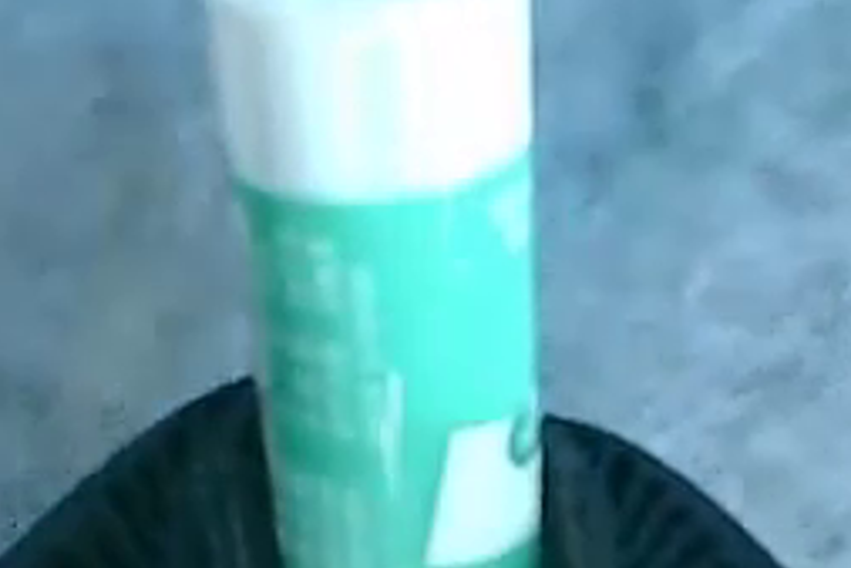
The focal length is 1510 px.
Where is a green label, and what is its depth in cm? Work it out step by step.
Pixel: (398, 304)
Opposite edges: (276, 486), (537, 461)
Size in pixels = sqrt((537 - 276)^2 + (486 - 461)^2) = 262 px
Actual size: about 1.9 cm
Depth = focal length * actual size / size in pixels = 1510 * 1.9 / 262 = 11.0 cm
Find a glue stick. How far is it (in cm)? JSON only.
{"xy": [368, 25], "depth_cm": 9.4}
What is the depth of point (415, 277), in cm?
10.1
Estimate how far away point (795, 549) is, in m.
0.154
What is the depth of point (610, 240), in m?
0.142
